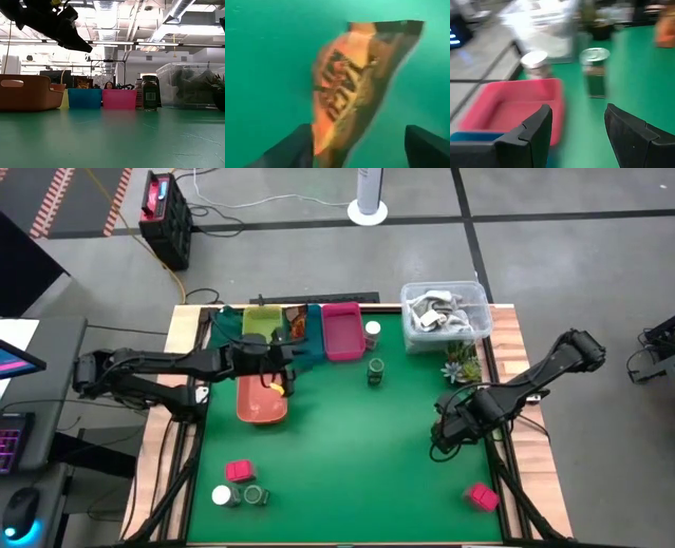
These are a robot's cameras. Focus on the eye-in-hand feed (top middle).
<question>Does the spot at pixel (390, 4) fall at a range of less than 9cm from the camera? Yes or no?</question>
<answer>no</answer>
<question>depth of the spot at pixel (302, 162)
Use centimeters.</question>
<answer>8.8cm</answer>
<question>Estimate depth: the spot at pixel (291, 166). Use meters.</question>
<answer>0.074m</answer>
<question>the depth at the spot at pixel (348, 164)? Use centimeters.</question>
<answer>22.2cm</answer>
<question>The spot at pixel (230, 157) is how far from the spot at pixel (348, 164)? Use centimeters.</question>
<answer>10.4cm</answer>
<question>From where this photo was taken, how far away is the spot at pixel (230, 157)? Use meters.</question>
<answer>0.214m</answer>
